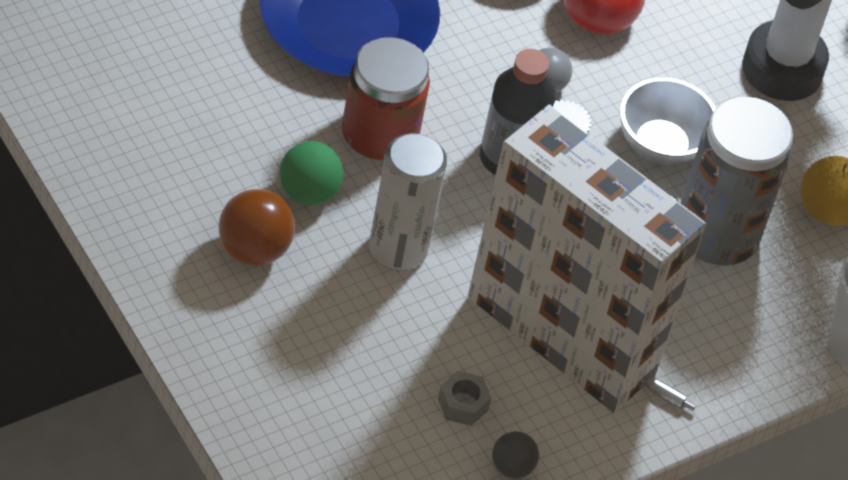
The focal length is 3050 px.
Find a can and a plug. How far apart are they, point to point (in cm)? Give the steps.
Can: pixel (407, 201), depth: about 259.8 cm
Plug: pixel (669, 393), depth: about 262.3 cm
Gap in the image plane: about 27.9 cm
Depth gap = 262.3 - 259.8 = 2.5 cm
Straight-line distance = sqrt(gap in the image plane^2 + depth gap^2) = sqrt(27.9^2 + 2.5^2) = 28.0 cm
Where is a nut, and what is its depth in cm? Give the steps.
Location: (467, 387)
Edges: (439, 391), (489, 404)
Size in the image = sqrt((489 - 439)^2 + (404 - 391)^2) = 52 px
Real size: about 4.4 cm
Depth = focal length * real size / size in the image = 3050 * 4.4 / 52 = 258.1 cm
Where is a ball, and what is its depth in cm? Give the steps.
Location: (311, 173)
Edges: (289, 150), (333, 195)
Size in the image = sqrt((333 - 289)^2 + (195 - 150)^2) = 63 px
Real size: about 5.5 cm
Depth = focal length * real size / size in the image = 3050 * 5.5 / 63 = 266.3 cm
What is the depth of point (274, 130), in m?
2.758
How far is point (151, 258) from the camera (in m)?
2.655
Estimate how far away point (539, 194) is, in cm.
250.7
